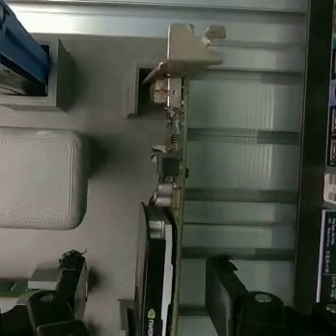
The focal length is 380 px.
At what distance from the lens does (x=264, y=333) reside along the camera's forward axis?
9.2cm

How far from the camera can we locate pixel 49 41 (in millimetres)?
196

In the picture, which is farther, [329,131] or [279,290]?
[279,290]

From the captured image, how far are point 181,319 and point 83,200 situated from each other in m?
0.185

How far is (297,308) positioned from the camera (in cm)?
25.9

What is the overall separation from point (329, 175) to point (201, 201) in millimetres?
80

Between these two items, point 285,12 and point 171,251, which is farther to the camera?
point 285,12

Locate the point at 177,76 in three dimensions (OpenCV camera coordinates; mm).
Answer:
(4, -39, 162)

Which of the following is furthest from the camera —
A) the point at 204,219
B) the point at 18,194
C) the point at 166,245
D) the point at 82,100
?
the point at 204,219

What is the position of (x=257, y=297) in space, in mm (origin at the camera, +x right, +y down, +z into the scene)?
(25, 36, 112)

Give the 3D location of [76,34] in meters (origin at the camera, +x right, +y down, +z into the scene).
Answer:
(-0.059, -0.087, 0.238)

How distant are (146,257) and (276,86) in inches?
5.86

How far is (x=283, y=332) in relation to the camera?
0.305 ft

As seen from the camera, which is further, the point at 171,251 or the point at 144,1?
the point at 144,1

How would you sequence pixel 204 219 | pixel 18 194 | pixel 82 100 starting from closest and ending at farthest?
1. pixel 18 194
2. pixel 82 100
3. pixel 204 219

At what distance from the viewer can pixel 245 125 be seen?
0.844ft

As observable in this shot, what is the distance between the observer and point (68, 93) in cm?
22.9

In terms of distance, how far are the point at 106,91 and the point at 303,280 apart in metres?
0.175

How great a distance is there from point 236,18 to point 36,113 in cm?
14.4

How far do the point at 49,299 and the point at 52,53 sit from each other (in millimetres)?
138

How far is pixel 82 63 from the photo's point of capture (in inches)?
9.38

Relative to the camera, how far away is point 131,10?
0.794ft

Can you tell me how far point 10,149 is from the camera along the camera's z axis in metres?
0.101
